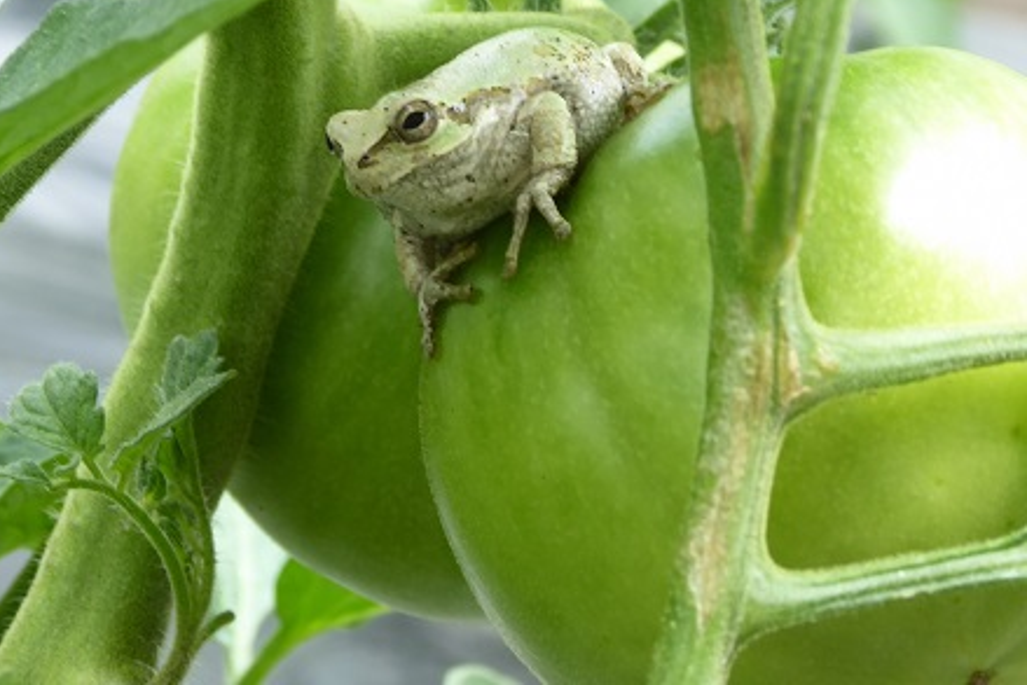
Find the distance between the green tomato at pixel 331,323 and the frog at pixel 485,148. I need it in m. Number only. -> 0.035
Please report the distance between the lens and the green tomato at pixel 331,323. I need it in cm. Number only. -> 32.0
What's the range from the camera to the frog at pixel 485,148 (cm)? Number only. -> 29.4
